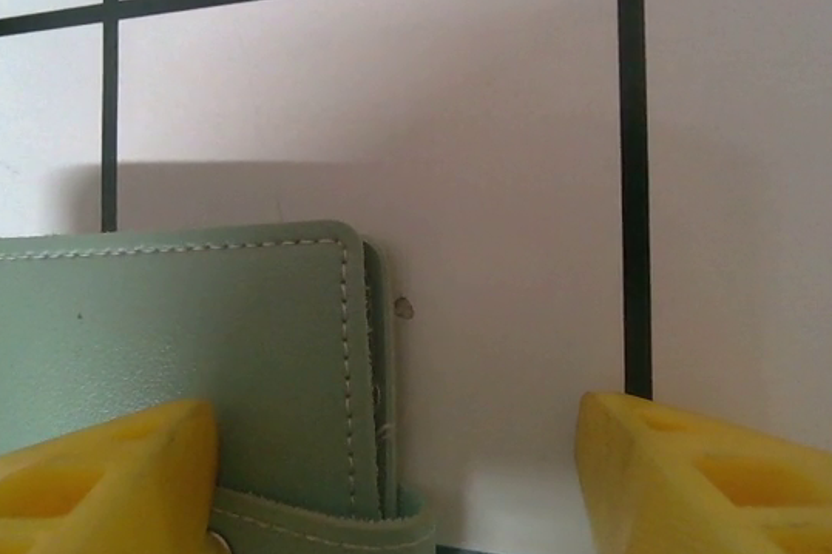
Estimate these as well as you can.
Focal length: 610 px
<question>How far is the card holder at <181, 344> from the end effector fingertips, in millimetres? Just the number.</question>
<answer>36</answer>
